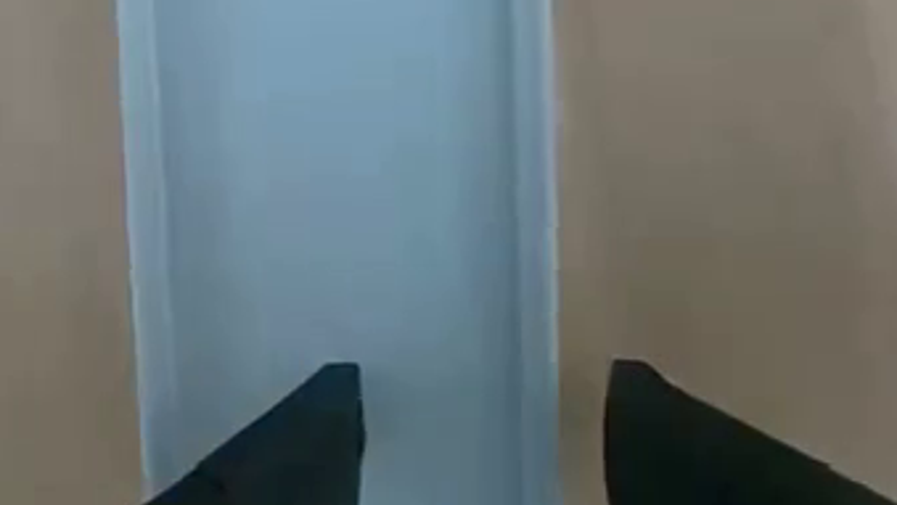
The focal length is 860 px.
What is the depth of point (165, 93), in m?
0.111
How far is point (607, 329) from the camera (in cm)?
11.6
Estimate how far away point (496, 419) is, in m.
0.116
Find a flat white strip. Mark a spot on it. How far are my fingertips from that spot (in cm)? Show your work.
Where the fingertips would meet: pixel (479, 388), depth ≈ 10.9 cm
Flat white strip: pixel (329, 107), depth ≈ 11.2 cm
Forward = object depth - fingertip depth = 11.2 - 10.9 = 0.3 cm
Right of the fingertips ≈ -1.9 cm
Down from the fingertips ≈ -3.6 cm
Straight-line distance = sqrt(forward^2 + right^2 + down^2) = sqrt(0.3^2 + (-1.9)^2 + (-3.6)^2) = 4.1 cm
